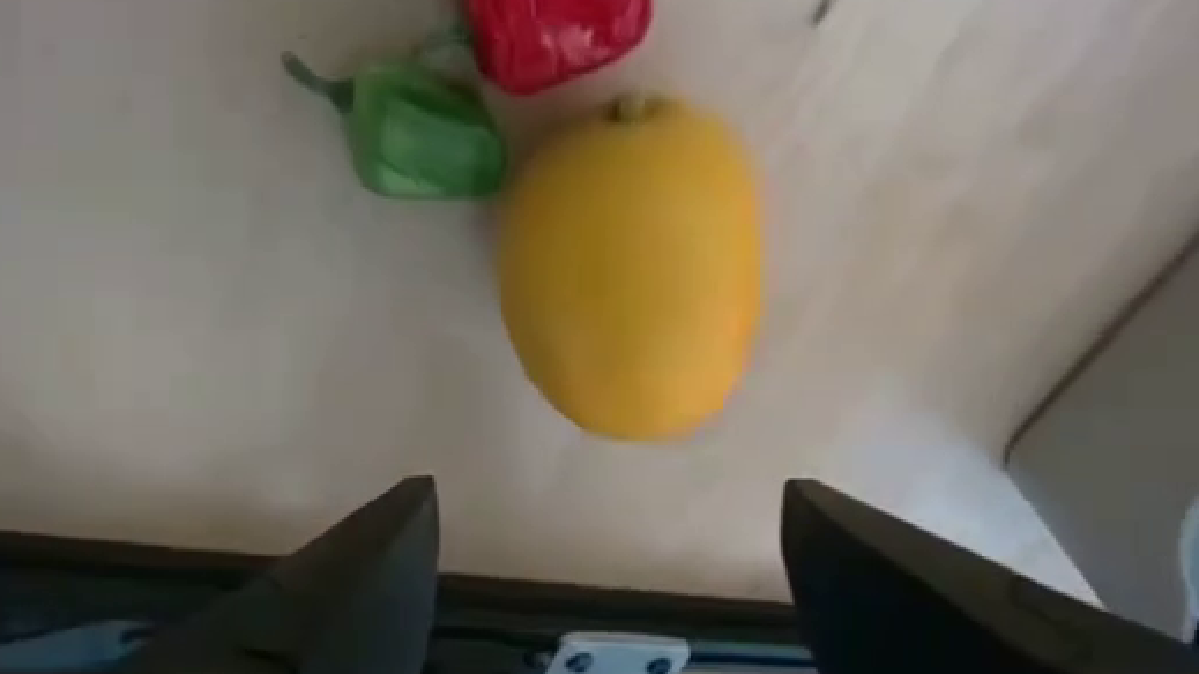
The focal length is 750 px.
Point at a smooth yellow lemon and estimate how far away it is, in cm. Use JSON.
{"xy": [627, 257], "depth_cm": 13.6}
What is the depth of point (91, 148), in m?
0.155
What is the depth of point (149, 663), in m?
0.056
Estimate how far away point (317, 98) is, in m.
0.157
